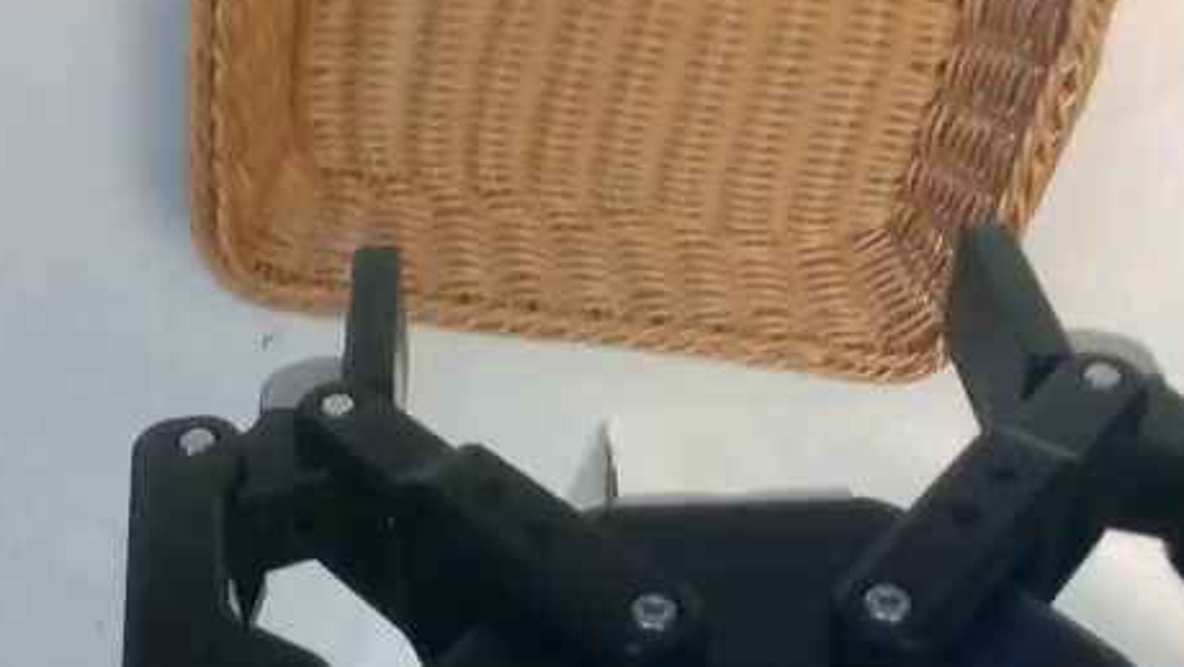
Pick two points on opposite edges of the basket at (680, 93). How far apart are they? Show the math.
Actual span ≈ 30.0 cm
Edge pixels: (190, 56), (1070, 132)
Apparent span = √((1070 - 190)² + (132 - 56)²) = 883 px
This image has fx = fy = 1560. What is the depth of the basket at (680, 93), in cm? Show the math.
Distance = focal length × actual span / apparent span = 1560 × 30.0 / 883 = 53.0 cm
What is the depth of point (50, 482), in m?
0.740
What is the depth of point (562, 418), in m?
0.705
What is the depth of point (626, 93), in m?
0.585
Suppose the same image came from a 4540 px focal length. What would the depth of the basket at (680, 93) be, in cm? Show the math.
Distance = focal length × actual span / apparent span = 4540 × 30.0 / 883 = 154.2 cm
